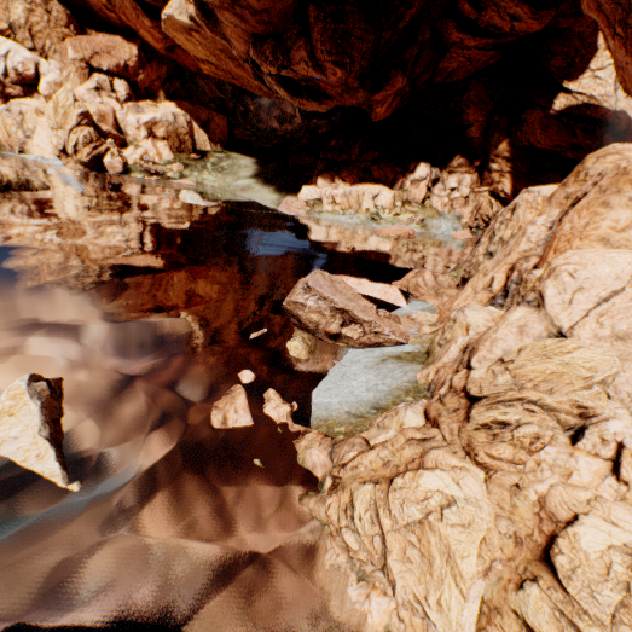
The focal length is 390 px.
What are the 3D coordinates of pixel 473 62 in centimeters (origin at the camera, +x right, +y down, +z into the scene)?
(1611, -2597, 4118)

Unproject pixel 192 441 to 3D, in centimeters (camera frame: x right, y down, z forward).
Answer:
(-309, 316, 950)

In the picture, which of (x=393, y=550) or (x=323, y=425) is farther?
(x=323, y=425)

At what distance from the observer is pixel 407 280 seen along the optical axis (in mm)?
23464

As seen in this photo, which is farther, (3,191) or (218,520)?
(3,191)

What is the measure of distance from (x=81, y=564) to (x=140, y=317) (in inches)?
396

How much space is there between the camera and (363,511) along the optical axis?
6518 mm

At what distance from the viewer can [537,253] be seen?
15.4m

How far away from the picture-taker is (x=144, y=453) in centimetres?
891

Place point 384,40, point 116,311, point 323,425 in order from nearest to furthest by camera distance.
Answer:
point 323,425
point 116,311
point 384,40

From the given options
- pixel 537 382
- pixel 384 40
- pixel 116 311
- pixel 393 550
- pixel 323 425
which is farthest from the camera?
pixel 384 40

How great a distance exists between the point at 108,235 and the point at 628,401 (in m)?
26.8

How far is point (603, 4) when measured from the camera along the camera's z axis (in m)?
28.4

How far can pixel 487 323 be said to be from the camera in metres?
12.0

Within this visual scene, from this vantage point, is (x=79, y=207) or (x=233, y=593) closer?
(x=233, y=593)

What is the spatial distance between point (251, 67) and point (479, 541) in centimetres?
4699

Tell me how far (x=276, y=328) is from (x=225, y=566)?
10021mm

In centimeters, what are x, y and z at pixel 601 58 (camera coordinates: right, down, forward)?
(2967, -2669, 4195)

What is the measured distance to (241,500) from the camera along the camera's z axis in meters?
8.14

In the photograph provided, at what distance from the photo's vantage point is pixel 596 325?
7524 millimetres

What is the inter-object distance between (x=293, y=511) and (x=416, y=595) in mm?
3042

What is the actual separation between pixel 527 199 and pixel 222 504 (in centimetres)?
1821

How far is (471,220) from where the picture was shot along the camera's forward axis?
153 ft
